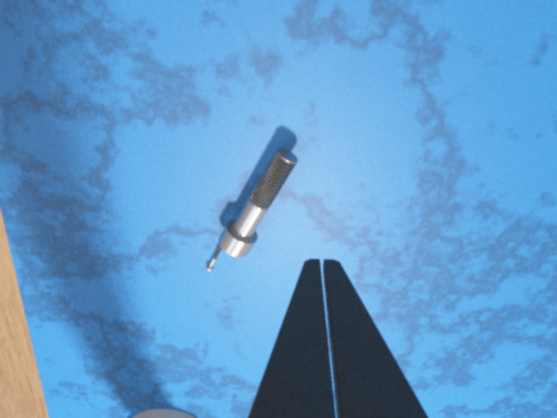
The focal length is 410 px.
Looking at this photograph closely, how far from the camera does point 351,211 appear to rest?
30.1cm

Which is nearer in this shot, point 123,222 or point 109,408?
point 123,222

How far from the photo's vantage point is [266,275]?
339 millimetres

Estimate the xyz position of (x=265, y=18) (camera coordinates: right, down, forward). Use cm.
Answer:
(-0.8, -10.6, 23.1)

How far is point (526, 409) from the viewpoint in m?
0.43

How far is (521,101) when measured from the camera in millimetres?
253

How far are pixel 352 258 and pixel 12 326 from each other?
1443 mm

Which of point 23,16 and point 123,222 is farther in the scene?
point 123,222

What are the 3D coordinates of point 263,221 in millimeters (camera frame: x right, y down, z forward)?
(-11, 9, 309)

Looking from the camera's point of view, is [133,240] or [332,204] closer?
[332,204]

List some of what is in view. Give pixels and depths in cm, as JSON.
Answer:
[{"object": "bolt", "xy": [257, 205], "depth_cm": 27.8}]

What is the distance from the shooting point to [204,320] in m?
0.37

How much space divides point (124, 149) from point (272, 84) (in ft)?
0.36

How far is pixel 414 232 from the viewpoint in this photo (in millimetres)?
310

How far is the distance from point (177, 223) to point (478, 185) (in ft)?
0.71

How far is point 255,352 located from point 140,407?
0.16m

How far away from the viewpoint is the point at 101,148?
279 millimetres

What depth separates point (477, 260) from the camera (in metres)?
0.32
